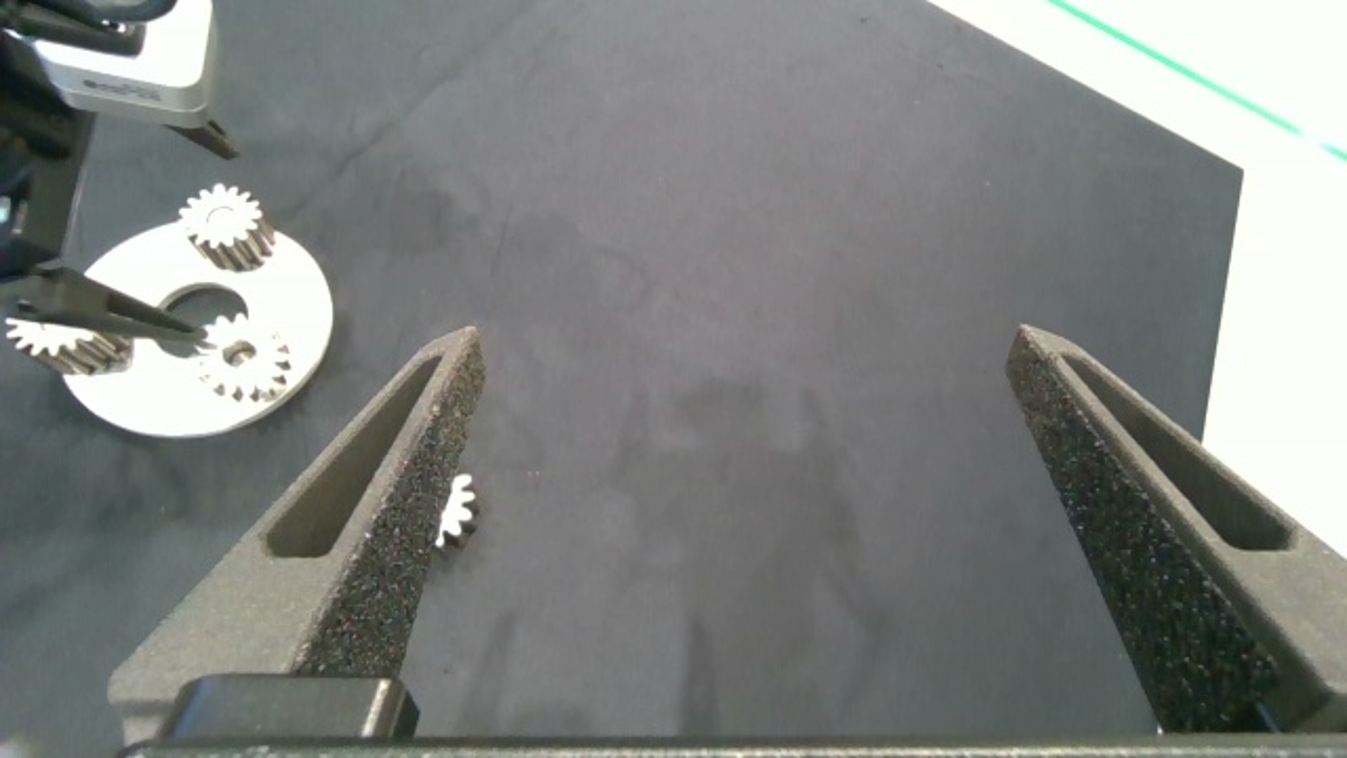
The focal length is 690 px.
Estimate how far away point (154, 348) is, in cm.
38.2
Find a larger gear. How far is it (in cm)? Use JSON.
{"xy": [240, 354], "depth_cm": 39.1}
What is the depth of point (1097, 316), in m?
0.524
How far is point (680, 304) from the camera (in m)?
0.461
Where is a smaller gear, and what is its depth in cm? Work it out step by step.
Position in the image: (226, 228)
Opposite edges: (203, 254), (255, 202)
Size in pixels = √((255 - 203)² + (254 - 202)²) = 74 px
True size ≈ 4.1 cm
Depth = focal length · true size / size in pixels = 690 · 4.1 / 74 = 38.2 cm
